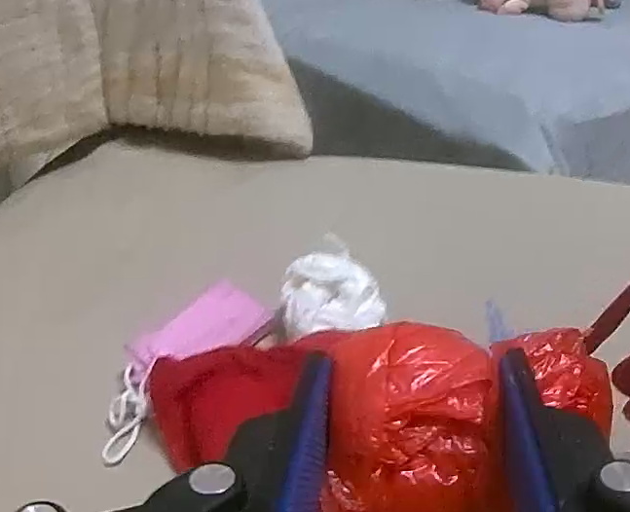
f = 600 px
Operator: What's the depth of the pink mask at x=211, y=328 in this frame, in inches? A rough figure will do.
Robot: approximately 12 in
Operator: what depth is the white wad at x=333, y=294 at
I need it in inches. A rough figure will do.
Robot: approximately 13 in
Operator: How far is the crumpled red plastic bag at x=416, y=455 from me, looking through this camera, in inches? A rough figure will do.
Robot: approximately 4 in
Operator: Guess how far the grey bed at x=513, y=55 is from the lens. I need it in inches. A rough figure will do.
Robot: approximately 35 in
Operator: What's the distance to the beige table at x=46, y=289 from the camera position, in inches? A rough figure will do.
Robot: approximately 15 in
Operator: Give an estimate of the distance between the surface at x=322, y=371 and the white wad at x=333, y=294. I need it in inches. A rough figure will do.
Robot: approximately 8 in
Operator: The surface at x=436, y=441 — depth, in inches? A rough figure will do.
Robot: approximately 4 in
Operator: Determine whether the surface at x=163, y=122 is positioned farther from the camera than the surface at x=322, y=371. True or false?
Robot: true
